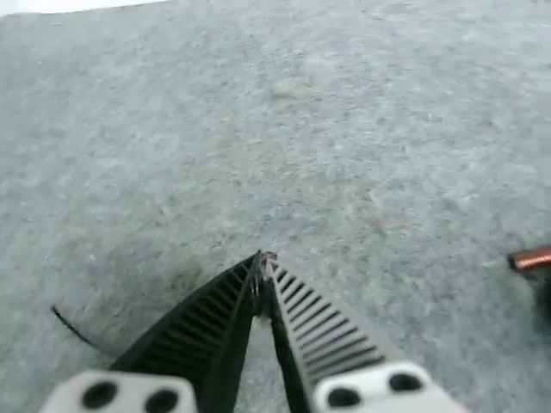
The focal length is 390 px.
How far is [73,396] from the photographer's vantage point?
0.07 meters

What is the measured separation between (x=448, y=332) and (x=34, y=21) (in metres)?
0.56

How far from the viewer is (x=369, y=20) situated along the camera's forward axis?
35.2 centimetres

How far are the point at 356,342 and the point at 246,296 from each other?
0.125 feet

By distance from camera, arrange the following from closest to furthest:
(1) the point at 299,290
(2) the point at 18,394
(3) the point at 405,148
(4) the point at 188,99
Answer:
(1) the point at 299,290 < (2) the point at 18,394 < (3) the point at 405,148 < (4) the point at 188,99

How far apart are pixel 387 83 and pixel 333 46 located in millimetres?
70

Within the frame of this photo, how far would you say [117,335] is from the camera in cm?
21.4

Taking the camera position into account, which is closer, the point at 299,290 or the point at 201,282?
the point at 299,290

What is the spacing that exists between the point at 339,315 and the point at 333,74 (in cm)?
25.8

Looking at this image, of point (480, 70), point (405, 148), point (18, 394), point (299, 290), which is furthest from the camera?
point (480, 70)

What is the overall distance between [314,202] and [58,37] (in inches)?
15.21

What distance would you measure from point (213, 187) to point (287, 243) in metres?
0.07

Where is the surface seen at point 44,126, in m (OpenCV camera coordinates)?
(-0.205, -0.072, 0.347)

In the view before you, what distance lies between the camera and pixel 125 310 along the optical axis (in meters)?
0.22

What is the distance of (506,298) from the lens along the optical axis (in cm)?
18.9

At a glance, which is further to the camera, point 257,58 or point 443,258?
point 257,58

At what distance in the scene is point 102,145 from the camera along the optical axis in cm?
31.5

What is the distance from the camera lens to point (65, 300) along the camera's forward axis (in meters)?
0.23

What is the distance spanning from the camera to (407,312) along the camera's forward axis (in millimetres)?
194

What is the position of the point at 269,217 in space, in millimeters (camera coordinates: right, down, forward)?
(-3, 6, 242)

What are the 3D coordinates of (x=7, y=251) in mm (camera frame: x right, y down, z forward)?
(-183, 31, 267)

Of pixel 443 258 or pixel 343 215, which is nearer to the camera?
pixel 443 258

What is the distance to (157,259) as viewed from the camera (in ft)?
0.79
